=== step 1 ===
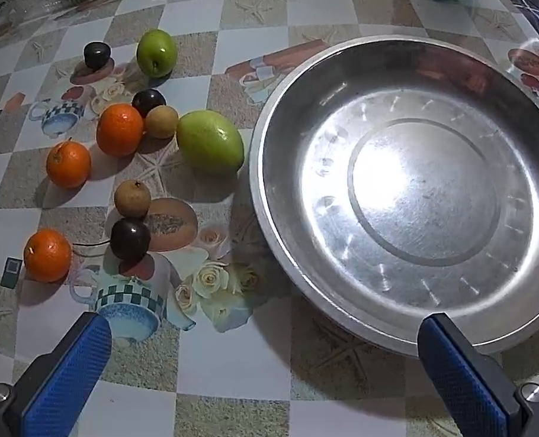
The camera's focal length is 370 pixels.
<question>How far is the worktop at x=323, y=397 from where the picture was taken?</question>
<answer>Roughly 18.6 centimeters.</answer>
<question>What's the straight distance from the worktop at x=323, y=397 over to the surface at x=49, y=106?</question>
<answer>Roughly 34.9 centimeters.</answer>
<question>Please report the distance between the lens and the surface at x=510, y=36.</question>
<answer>Roughly 29.0 centimeters.</answer>
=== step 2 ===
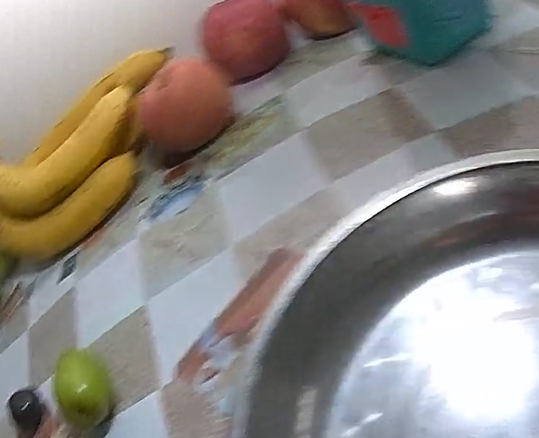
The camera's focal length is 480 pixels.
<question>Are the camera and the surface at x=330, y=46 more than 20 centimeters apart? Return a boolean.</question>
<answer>True</answer>
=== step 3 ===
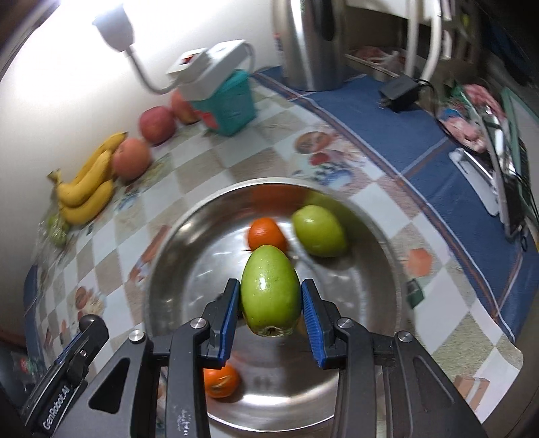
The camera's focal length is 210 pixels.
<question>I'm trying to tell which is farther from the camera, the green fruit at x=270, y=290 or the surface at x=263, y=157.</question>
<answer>The surface at x=263, y=157.</answer>
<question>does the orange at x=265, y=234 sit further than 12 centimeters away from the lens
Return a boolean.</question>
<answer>True</answer>
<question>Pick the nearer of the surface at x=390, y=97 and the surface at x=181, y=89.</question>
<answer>The surface at x=181, y=89.</answer>
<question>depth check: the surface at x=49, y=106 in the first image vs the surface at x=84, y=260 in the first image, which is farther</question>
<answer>The surface at x=49, y=106 in the first image.</answer>
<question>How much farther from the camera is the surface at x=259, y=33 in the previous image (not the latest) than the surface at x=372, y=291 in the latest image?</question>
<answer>21.1 centimeters.</answer>
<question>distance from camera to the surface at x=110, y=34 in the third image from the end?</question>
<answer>Roughly 33.6 centimeters.</answer>
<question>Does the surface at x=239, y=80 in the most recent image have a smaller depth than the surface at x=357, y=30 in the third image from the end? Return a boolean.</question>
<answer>True</answer>
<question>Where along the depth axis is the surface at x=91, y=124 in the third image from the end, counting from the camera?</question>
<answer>Roughly 28.6 centimeters.</answer>
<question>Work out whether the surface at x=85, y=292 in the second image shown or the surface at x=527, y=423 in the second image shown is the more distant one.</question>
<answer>The surface at x=85, y=292 in the second image shown.</answer>
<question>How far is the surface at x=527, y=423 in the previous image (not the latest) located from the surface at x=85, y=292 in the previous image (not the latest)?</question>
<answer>Roughly 30.6 centimeters.</answer>
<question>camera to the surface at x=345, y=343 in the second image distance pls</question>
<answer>Roughly 20.3 centimeters.</answer>
